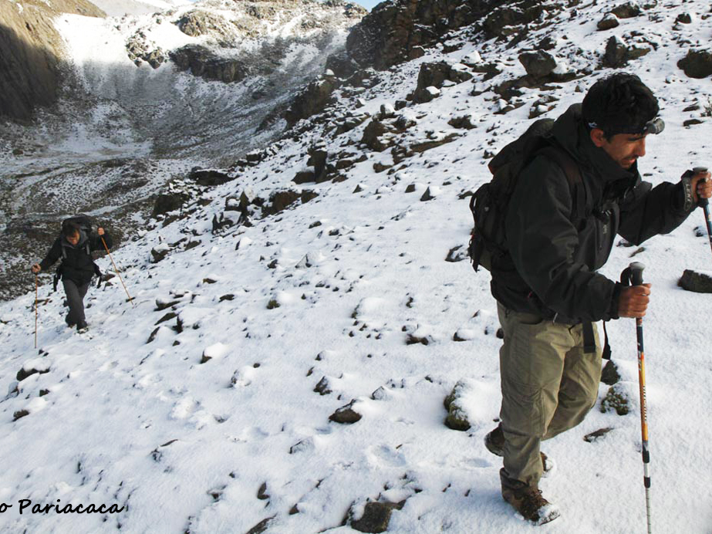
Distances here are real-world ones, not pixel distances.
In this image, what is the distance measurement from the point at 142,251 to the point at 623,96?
669 inches

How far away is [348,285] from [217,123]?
57.3 meters

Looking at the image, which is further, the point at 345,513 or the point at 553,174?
the point at 345,513

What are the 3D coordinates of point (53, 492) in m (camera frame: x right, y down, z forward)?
(-2.59, 1.94, 4.08)

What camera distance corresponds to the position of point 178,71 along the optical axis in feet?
248

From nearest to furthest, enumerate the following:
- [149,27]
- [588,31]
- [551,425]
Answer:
[551,425] → [588,31] → [149,27]

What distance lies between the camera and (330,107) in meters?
31.3

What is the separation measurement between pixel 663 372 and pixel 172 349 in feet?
18.9

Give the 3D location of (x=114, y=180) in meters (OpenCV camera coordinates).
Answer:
(-17.39, -6.24, 34.06)

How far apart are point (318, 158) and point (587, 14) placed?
15.3 m

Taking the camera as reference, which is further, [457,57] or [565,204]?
[457,57]

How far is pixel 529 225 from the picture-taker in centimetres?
194

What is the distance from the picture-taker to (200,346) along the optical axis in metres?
6.18

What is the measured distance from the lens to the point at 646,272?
480 centimetres

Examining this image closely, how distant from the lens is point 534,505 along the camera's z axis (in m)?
2.40

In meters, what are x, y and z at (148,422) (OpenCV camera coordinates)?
(-2.08, 1.57, 4.73)

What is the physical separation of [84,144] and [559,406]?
63558mm

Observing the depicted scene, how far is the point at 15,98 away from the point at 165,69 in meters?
23.7

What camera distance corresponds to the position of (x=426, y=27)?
34.8m

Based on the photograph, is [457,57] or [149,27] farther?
[149,27]

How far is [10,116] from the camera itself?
56217 mm

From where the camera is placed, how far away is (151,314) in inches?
325

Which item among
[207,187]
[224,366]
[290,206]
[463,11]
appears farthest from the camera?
[463,11]
